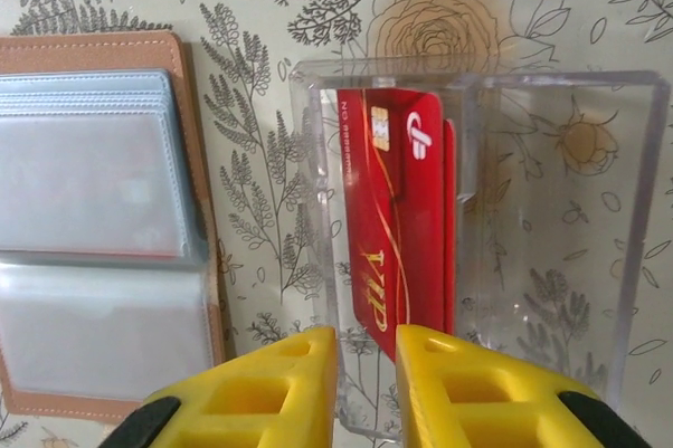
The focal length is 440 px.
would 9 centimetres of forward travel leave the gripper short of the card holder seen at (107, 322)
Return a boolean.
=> false
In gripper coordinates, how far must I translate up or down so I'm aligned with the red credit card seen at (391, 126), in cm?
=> For the arm to point straight at the red credit card seen at (391, 126), its up/down shift in the gripper's own frame is 3.8 centimetres up.
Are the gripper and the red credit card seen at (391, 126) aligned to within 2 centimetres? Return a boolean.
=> false
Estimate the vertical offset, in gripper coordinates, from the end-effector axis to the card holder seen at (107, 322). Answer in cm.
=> For the arm to point straight at the card holder seen at (107, 322), its up/down shift in the tool frame is 5.2 centimetres down.
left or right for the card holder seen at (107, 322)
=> Looks like left.
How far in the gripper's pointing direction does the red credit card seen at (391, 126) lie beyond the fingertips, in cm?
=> The red credit card seen at (391, 126) is 3.4 centimetres ahead.
